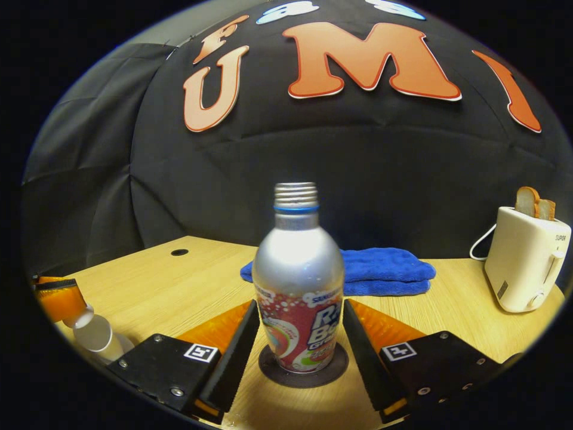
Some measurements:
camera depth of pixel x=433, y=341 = 5 centimeters
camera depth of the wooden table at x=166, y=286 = 31 centimeters
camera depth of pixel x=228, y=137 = 45 centimeters
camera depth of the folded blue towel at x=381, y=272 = 28 centimeters
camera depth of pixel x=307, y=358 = 11 centimeters
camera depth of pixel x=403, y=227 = 35 centimeters
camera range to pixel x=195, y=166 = 53 centimeters
